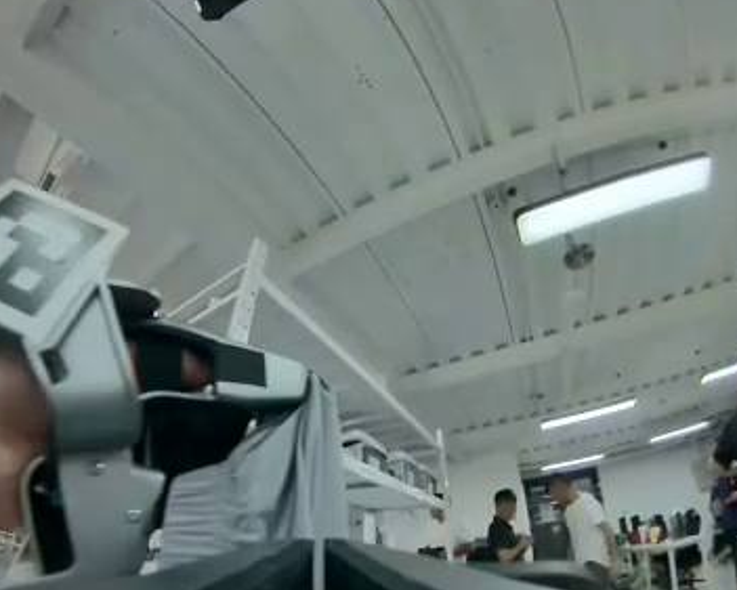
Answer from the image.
estimated depth of the point at (496,156) = 1.6 metres
estimated depth of the point at (404,187) = 1.8 metres
range to the point at (511,171) = 1.6 metres
distance from the point at (496,156) to the point at (404,187) = 0.5 metres
the point at (500,309) to the point at (546,158) dist = 1.4 metres
